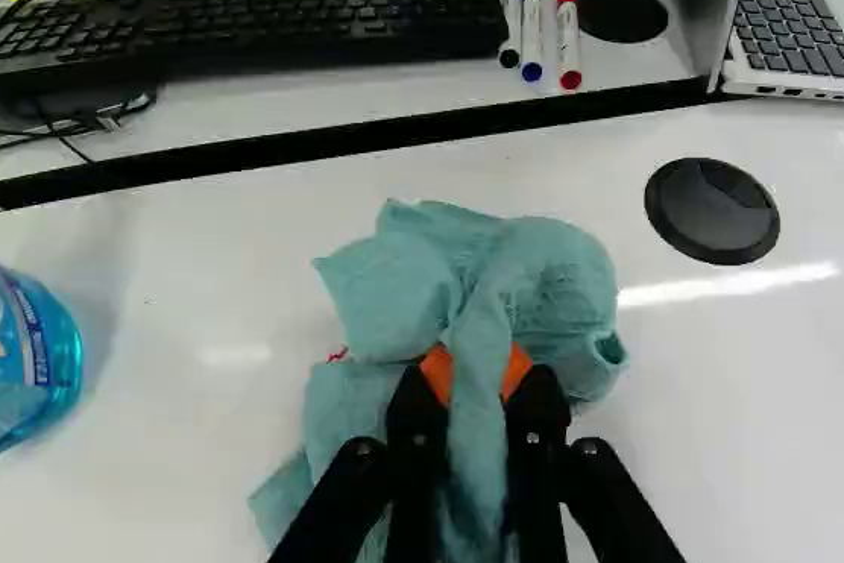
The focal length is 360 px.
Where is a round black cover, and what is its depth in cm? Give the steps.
Position in the image: (711, 210)
Endpoints: (647, 211), (777, 211)
Size in pixels = 777 - 647 = 130 px
Real size ≈ 8.9 cm
Depth = focal length · real size / size in pixels = 360 · 8.9 / 130 = 24.6 cm
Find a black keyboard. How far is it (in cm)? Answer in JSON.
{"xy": [280, 23], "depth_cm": 28.3}
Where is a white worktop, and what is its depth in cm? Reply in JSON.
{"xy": [764, 493], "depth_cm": 18.3}
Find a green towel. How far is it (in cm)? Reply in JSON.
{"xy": [544, 273], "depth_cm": 14.7}
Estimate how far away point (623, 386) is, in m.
0.206
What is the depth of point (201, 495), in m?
0.185
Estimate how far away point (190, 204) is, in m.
0.258
